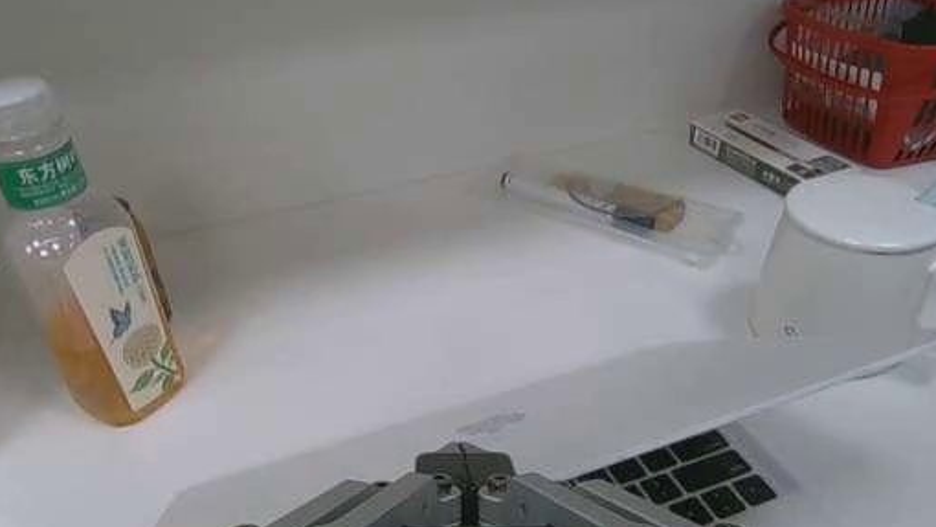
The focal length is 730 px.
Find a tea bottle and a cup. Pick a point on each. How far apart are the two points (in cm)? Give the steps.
Tea bottle: pixel (76, 280), depth ≈ 38.0 cm
Cup: pixel (854, 280), depth ≈ 39.8 cm
Offset in the image plane ≈ 42.1 cm
Depth offset = 39.8 - 38.0 = 1.8 cm
Straight-line distance = √(offset in the image plane² + depth offset²) = √(42.1² + 1.8²) = 42.1 cm
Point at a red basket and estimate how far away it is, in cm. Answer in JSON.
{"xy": [900, 68], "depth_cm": 57.4}
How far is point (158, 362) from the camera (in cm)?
44.3
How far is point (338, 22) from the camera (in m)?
0.575
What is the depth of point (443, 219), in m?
0.619
